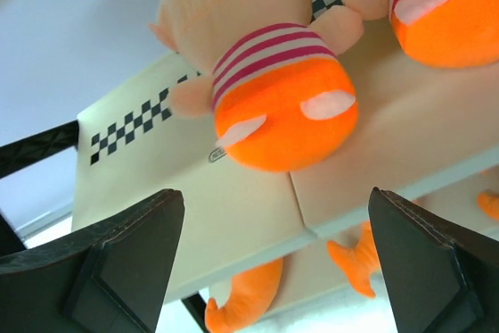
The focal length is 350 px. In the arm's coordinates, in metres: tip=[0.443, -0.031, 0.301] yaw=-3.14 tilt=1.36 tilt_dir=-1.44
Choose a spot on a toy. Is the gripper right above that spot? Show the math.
Toy: pixel (467, 1)
Where the gripper would land: (334, 227)
Gap right in the picture ≈ 0.091 m
Gap up in the picture ≈ 0.073 m
Picture right, in the arm's axes = (cos(yaw), sin(yaw)) = (cos(-3.14), sin(-3.14)) = (-1.000, -0.002)
Picture up, in the arm's axes = (-sin(yaw), cos(yaw)) = (0.002, -1.000)
Move = gap right * picture right + gap up * picture up = 0.091 * (-1.000, -0.002) + 0.073 * (0.002, -1.000) = (-0.091, -0.073) m
New position = tip + move = (0.443, -0.031) + (-0.091, -0.073) = (0.352, -0.104) m
Distance to move = sqrt((-0.091)^2 + (-0.073)^2) = 0.117 m
Lined up (within 0.02 m)? 0.117 >= 0.02, so no
